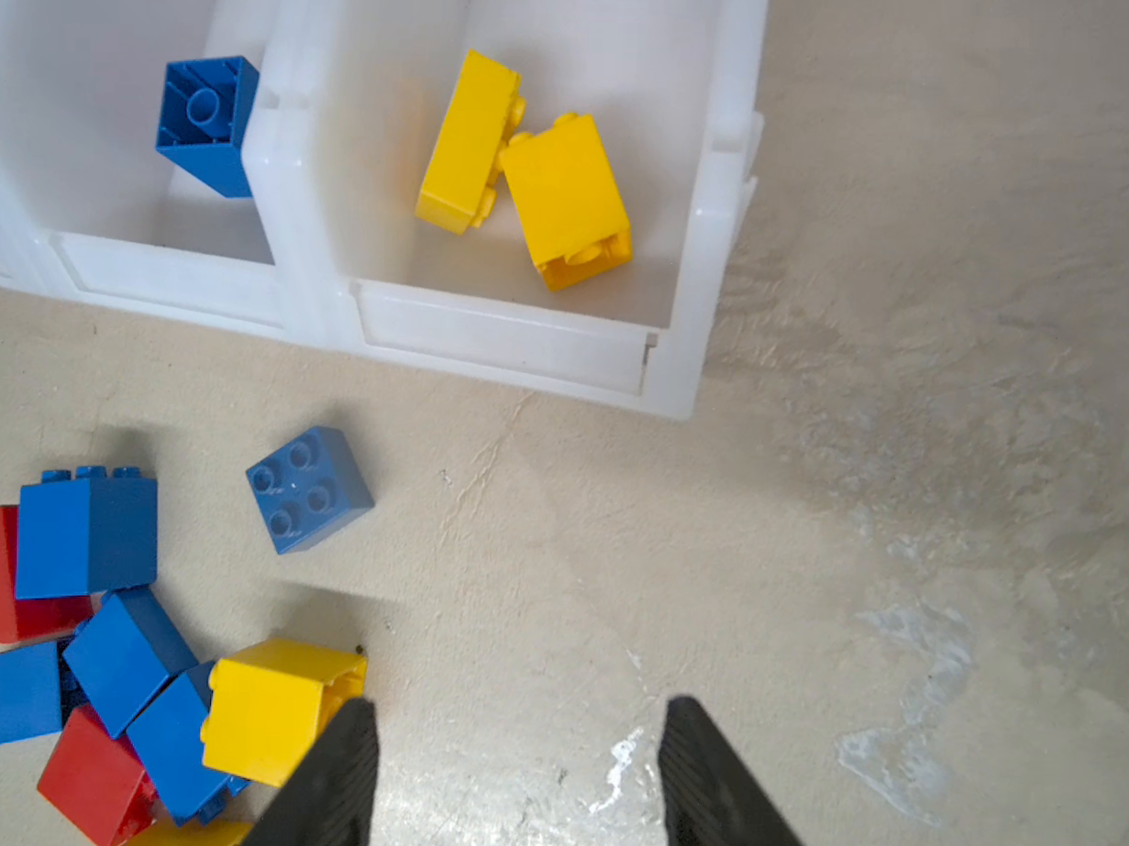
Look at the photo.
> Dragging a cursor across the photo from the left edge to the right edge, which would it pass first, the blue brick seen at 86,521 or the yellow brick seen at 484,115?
the blue brick
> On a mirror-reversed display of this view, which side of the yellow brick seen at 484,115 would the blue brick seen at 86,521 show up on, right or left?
right
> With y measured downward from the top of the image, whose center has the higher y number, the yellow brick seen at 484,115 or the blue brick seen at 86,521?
the blue brick
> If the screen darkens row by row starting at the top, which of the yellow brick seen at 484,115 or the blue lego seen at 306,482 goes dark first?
the yellow brick
